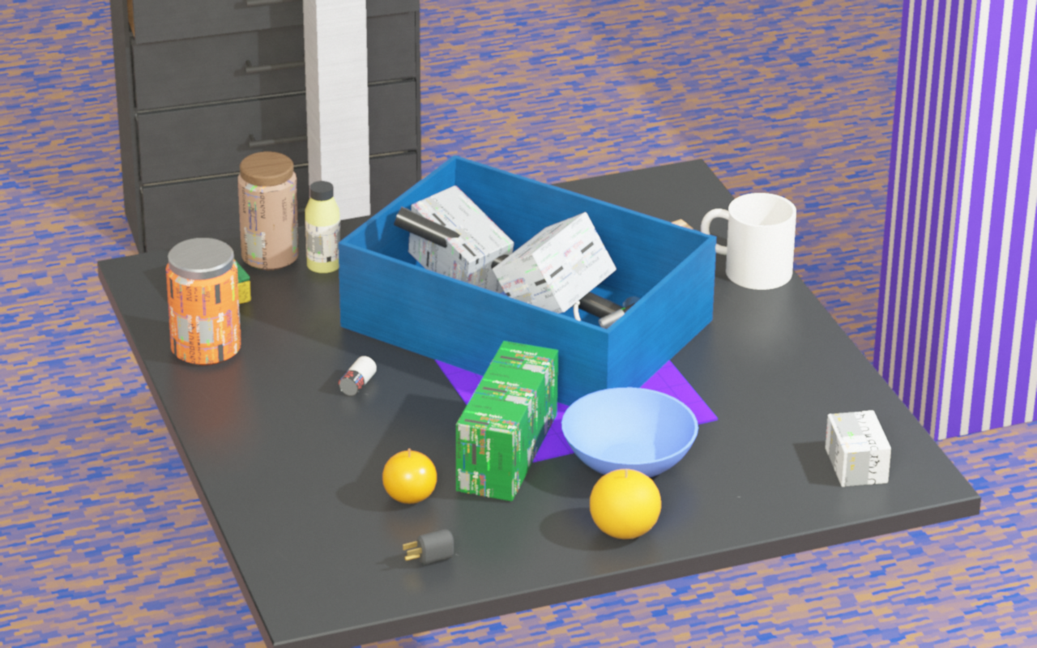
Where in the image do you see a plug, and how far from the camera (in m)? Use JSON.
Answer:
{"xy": [431, 547], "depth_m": 3.345}

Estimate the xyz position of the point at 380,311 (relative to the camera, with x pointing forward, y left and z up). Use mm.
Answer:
(3722, 168, 15)

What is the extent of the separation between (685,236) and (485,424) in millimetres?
456

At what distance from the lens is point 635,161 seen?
573.2 cm

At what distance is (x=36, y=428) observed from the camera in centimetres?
496.6

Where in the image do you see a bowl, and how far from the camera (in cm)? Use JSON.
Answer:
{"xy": [629, 430], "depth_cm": 356.6}

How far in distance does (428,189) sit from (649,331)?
0.387 meters

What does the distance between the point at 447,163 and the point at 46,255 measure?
1.724 meters

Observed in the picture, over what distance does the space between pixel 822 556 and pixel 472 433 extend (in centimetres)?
138.4

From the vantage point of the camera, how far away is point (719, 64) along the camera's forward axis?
238.91 inches

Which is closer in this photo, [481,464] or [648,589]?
[481,464]

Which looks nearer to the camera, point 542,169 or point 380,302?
point 380,302

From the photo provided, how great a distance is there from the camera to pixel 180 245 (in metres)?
3.674

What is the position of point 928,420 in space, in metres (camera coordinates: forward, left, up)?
(4.961, -0.665, -0.157)

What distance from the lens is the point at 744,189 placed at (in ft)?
18.529

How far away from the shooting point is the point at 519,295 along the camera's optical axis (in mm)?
3627

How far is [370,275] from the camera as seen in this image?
12.150 ft

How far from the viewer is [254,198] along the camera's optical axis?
3.827 metres

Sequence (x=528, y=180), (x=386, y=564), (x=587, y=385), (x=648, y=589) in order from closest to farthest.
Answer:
(x=386, y=564) < (x=587, y=385) < (x=528, y=180) < (x=648, y=589)
